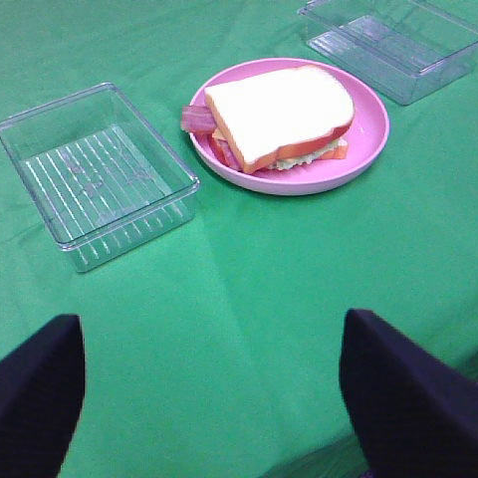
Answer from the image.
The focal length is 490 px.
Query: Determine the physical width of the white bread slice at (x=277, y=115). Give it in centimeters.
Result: 13.6 centimeters.
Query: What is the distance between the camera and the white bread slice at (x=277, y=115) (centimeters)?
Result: 49.1 centimeters.
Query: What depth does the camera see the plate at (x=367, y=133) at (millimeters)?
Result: 523 millimeters.
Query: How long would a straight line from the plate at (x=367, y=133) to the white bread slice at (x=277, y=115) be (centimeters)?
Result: 10.6 centimeters.
